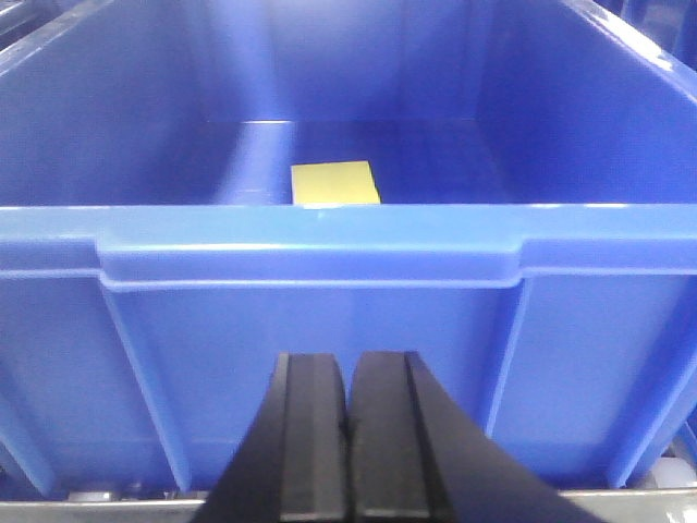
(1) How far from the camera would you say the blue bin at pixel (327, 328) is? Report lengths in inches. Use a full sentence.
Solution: The depth of the blue bin at pixel (327, 328) is 7.4 inches.
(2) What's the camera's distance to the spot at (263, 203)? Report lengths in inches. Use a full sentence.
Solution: Along the camera's viewing axis, the spot at (263, 203) is 18.9 inches out.
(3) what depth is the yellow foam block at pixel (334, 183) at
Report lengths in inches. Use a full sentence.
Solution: The range from the camera to the yellow foam block at pixel (334, 183) is 15.8 inches.
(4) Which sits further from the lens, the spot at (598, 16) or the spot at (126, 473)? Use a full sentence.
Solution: Of the two, the spot at (126, 473) and the spot at (598, 16), the farther is the spot at (598, 16).
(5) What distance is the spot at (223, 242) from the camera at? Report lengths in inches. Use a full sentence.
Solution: From the lens, the spot at (223, 242) is about 6.2 inches away.
